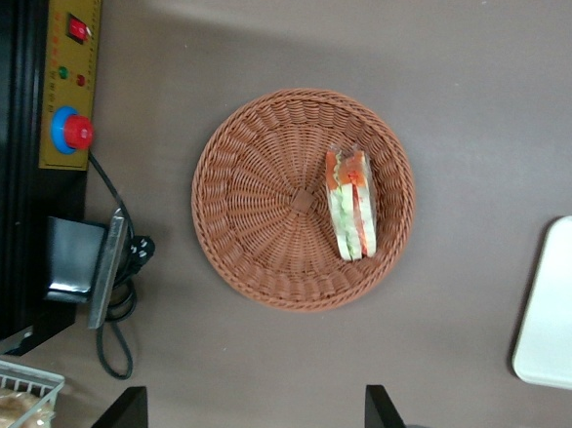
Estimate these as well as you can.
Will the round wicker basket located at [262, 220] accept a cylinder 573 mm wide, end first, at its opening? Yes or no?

No

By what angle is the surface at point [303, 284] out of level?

Around 53 degrees

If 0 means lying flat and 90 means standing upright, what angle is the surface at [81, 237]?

Around 16 degrees

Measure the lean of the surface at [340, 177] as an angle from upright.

Around 21 degrees

